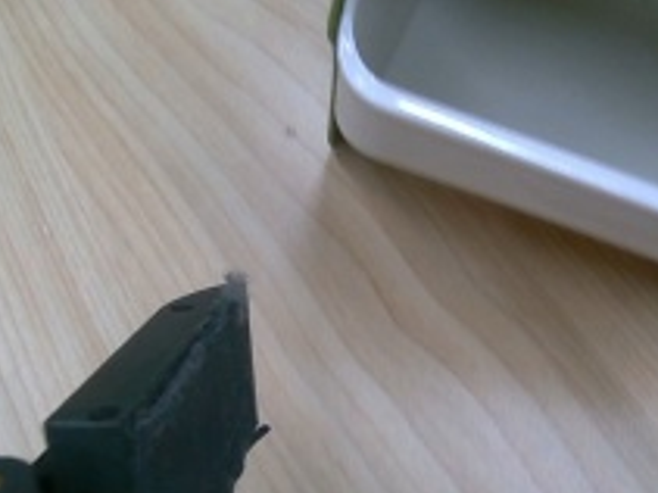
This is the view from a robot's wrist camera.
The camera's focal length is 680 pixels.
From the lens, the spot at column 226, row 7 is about 247 millimetres away.
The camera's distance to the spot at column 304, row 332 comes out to 190 millimetres.
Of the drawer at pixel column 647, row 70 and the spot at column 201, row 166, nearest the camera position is the spot at column 201, row 166.
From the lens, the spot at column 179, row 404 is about 73 millimetres away.
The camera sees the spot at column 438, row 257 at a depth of 205 millimetres.
